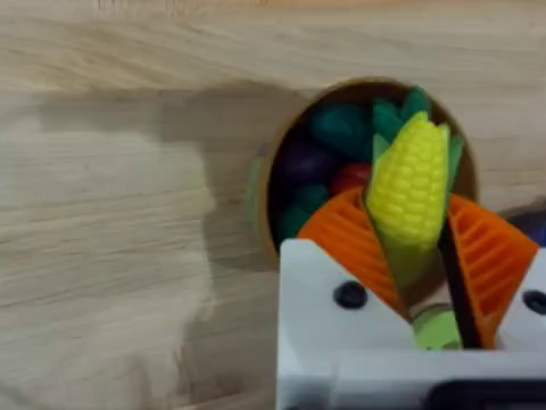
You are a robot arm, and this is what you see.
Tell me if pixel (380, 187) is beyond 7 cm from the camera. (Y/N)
Y

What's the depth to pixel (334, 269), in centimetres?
The depth is 12.2 cm.

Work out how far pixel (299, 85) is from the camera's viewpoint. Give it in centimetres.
About 31.9 cm.

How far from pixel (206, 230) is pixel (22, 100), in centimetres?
Around 14.2 cm, point to point.

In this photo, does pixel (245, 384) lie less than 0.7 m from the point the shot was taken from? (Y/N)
Y

